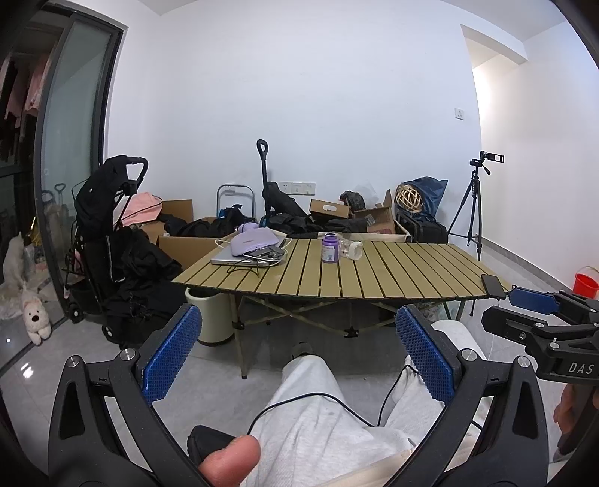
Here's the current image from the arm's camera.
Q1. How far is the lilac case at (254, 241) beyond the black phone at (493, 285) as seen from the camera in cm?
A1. around 31.6 centimetres

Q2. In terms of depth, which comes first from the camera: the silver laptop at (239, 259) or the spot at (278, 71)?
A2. the silver laptop at (239, 259)

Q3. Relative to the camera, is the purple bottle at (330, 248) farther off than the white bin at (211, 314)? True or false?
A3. false

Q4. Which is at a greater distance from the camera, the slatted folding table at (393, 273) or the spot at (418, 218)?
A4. the spot at (418, 218)

